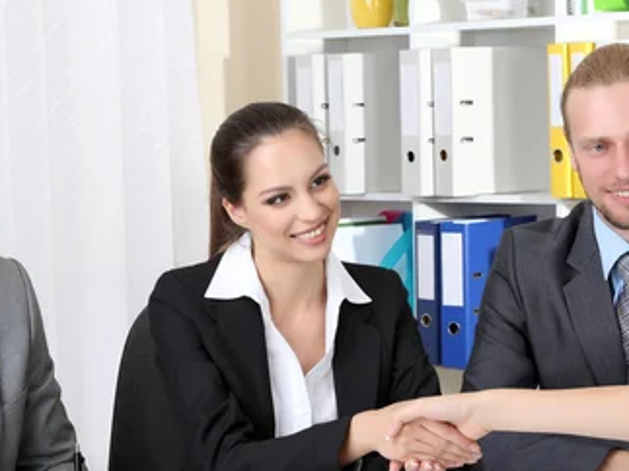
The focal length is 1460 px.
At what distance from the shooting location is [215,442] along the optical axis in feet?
7.69

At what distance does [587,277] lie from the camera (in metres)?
2.55

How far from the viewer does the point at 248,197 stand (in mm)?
2606

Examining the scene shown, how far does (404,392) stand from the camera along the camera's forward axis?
256 centimetres

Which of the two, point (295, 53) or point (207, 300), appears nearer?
point (207, 300)

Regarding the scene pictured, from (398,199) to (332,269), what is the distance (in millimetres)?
1440

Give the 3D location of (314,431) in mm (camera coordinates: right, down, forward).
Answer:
(0, 298, 2218)

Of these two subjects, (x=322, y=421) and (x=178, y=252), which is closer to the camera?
(x=322, y=421)

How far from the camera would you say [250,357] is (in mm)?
2481

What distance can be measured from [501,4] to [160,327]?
1.69 metres

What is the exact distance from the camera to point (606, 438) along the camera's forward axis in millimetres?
2171

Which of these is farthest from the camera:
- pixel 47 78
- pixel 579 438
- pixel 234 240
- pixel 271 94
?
pixel 271 94

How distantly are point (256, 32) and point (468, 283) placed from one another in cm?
118

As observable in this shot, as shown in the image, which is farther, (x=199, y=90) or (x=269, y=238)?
(x=199, y=90)

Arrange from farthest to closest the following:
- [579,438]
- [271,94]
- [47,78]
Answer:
1. [271,94]
2. [47,78]
3. [579,438]

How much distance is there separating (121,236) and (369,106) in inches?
30.3

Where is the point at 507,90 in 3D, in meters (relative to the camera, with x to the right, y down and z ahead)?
(0.51, -0.38, 3.86)

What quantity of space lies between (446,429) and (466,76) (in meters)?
1.81

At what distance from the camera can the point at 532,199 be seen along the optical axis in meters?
3.73

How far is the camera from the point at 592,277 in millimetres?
2546

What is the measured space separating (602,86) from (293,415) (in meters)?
0.81

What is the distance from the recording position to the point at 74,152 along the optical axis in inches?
151

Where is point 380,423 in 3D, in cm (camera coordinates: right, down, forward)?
(10, 28, 218)
